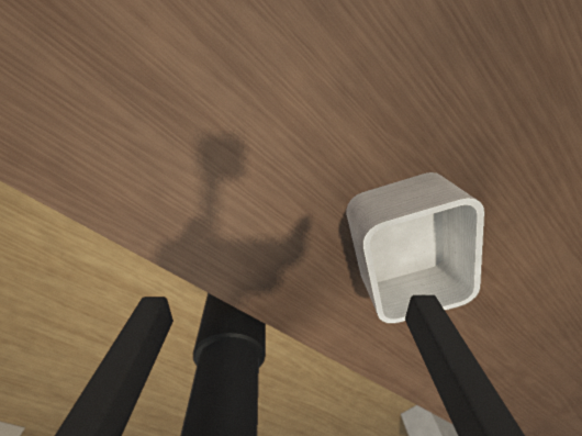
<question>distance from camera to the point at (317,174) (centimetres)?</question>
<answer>25.8 centimetres</answer>
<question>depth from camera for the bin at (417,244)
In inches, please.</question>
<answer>12.0 inches</answer>
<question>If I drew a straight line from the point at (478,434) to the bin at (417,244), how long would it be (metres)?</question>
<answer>0.255 metres</answer>
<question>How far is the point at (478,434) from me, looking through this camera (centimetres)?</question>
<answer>6.8 centimetres</answer>
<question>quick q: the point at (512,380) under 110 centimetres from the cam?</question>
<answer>yes</answer>
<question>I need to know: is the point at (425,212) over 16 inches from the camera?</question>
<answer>no</answer>
